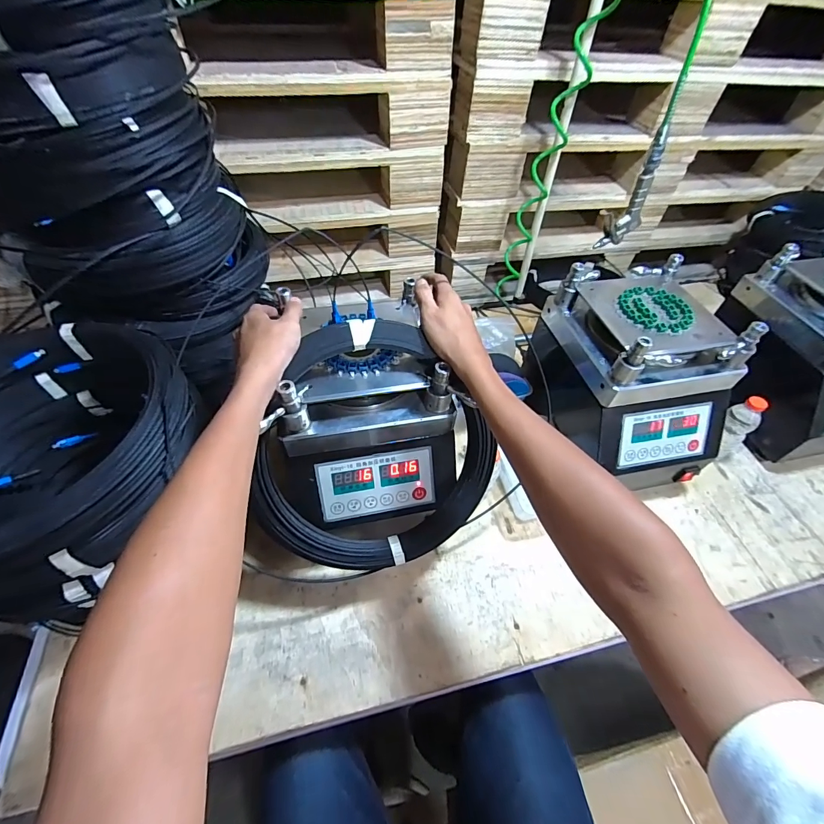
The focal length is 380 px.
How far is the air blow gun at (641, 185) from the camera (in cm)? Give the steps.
Opposite edges: (668, 129), (594, 249)
Real size ≈ 23.1 cm
Size in the image = √((668 - 594)² + (249 - 129)²) = 141 px
Distance = focal length · real size / size in the image = 380 · 23.1 / 141 = 62.3 cm
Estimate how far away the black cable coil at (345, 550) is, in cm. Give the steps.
Opposite edges: (252, 509), (490, 479)
Real size ≈ 29.9 cm
Size in the image = √((490 - 252)² + (509 - 479)²) = 240 px
Distance = focal length · real size / size in the image = 380 · 29.9 / 240 = 47.3 cm
